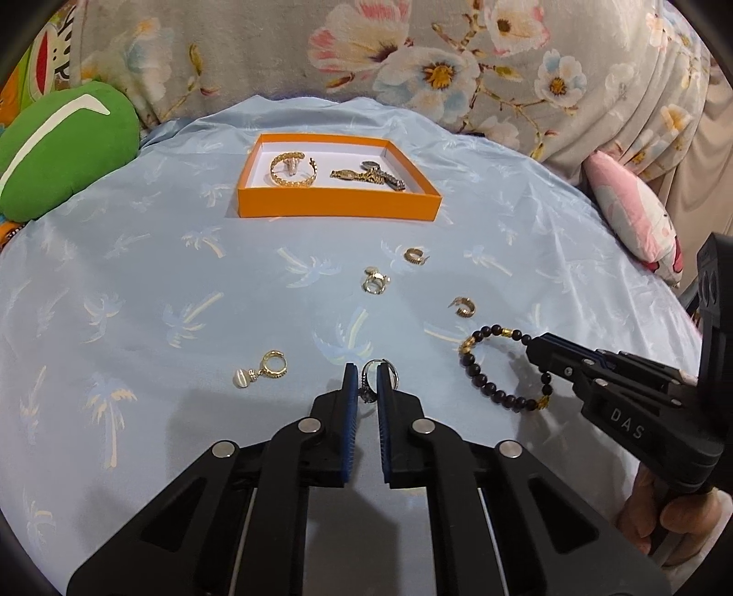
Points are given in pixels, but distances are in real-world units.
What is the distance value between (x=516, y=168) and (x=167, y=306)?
0.60 meters

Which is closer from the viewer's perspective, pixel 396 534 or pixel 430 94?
pixel 396 534

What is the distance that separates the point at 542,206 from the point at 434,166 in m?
0.21

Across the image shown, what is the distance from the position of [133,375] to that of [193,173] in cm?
28.6

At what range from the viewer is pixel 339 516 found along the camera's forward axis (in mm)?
98

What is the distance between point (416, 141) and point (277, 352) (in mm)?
446

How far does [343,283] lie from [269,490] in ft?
0.54

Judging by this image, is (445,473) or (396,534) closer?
(445,473)

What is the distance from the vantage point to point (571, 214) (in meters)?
0.47

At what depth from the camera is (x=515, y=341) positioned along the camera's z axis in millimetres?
193

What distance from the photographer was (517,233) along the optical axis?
1.089 ft

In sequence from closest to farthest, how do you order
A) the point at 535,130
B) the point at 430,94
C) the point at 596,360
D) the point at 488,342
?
the point at 596,360 < the point at 488,342 < the point at 430,94 < the point at 535,130

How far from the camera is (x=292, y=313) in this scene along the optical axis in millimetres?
177

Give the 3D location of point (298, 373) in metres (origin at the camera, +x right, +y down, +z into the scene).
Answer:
(-0.037, 0.042, 0.148)

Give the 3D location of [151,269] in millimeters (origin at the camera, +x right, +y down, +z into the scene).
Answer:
(-173, -22, 178)

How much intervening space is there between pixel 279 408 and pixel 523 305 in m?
0.21

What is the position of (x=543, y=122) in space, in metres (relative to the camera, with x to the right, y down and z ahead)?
(0.442, -0.439, 0.499)

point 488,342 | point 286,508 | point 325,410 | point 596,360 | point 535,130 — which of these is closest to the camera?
point 286,508

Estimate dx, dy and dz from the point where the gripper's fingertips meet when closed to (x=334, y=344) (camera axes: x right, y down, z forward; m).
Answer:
(-0.019, -0.007, 0.036)

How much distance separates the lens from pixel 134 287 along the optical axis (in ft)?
0.53

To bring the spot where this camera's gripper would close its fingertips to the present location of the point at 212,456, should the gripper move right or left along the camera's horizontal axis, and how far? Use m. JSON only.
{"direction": "left", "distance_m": 0.040}

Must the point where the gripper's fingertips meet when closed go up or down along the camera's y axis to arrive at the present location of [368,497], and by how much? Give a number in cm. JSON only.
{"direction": "down", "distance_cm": 5.8}

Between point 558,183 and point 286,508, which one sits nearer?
point 286,508

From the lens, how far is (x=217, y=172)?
0.998ft

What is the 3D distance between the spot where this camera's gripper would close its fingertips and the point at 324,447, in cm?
6.3

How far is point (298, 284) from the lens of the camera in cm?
19.7

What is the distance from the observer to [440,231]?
0.29m
